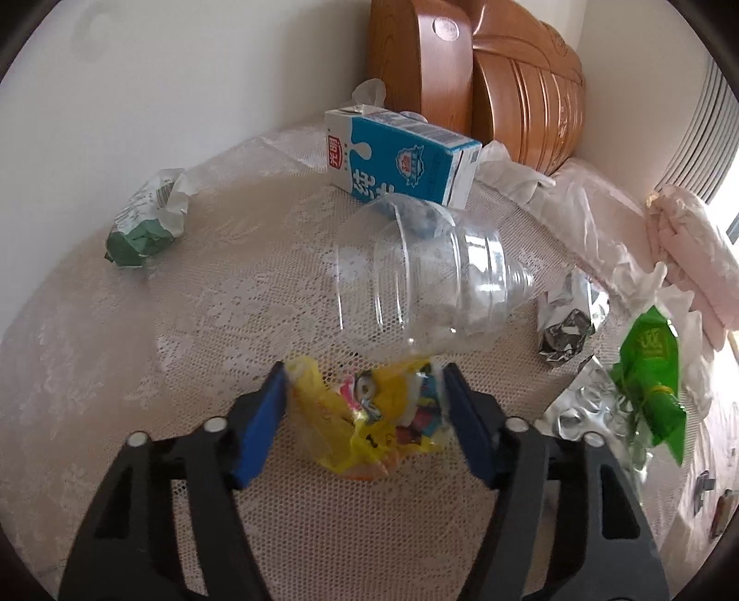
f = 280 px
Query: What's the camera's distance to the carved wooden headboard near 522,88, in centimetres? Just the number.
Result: 38.4
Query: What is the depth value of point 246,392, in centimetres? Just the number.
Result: 12.5
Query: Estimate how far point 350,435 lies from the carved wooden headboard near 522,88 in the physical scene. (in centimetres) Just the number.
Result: 64.0
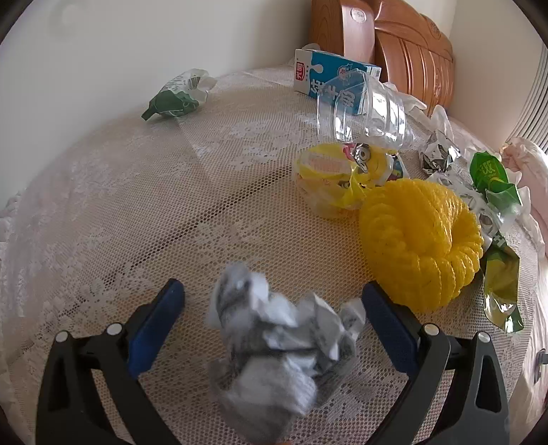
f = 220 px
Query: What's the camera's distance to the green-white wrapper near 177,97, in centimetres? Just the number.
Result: 19.6
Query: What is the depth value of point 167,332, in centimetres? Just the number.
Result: 8.6
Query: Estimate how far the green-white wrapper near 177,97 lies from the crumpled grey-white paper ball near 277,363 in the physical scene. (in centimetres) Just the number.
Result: 25.2
